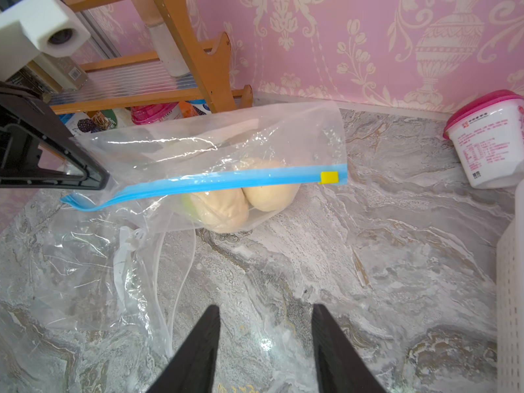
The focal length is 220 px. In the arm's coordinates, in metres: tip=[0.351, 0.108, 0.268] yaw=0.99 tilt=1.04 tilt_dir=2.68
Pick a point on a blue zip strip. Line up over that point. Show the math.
Blue zip strip: at (221, 181)
Spot straight below the gripper: (300, 335)
Gap right in the image ≈ -0.041 m
Gap up in the image ≈ 0.092 m
Image right, in the arm's axes = (cos(yaw), sin(yaw)) = (cos(0.99), sin(0.99)) = (0.549, 0.836)
Image up, in the arm's axes = (-sin(yaw), cos(yaw)) = (-0.836, 0.549)
Move = gap right * image right + gap up * image up = -0.041 * (0.549, 0.836) + 0.092 * (-0.836, 0.549) = (-0.099, 0.016) m
Goal = tip + move = (0.351, 0.108) + (-0.099, 0.016) = (0.252, 0.124) m
Distance to move = sqrt((-0.099)^2 + 0.016^2) = 0.100 m
Already lined up (within 0.02 m)? 0.100 >= 0.02, so no
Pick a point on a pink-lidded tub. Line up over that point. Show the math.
Pink-lidded tub: at (490, 142)
Spot straight below the gripper: (300, 335)
Gap right in the image ≈ 0.288 m
Gap up in the image ≈ 0.215 m
Image right, in the arm's axes = (cos(yaw), sin(yaw)) = (cos(0.99), sin(0.99)) = (0.549, 0.836)
Image up, in the arm's axes = (-sin(yaw), cos(yaw)) = (-0.836, 0.549)
Move = gap right * image right + gap up * image up = 0.288 * (0.549, 0.836) + 0.215 * (-0.836, 0.549) = (-0.022, 0.359) m
Goal = tip + move = (0.351, 0.108) + (-0.022, 0.359) = (0.329, 0.467) m
Distance to move = sqrt((-0.022)^2 + 0.359^2) = 0.360 m
Already lined up (within 0.02 m)? 0.360 >= 0.02, so no
